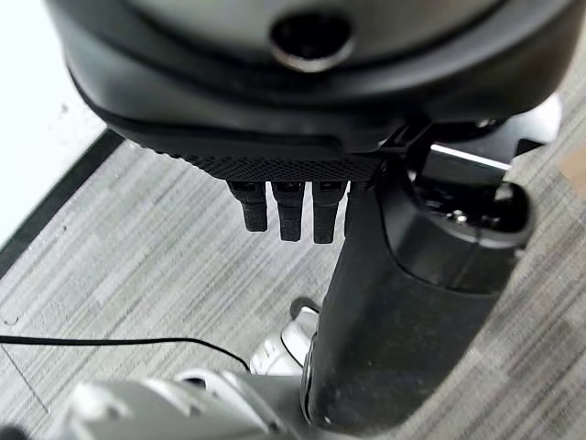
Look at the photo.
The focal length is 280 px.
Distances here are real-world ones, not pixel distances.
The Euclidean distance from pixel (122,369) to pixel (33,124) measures 522 millimeters.
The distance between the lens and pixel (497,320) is 489 millimeters.
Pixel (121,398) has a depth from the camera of 110 millimeters.
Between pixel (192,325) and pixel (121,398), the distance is 508 millimeters.
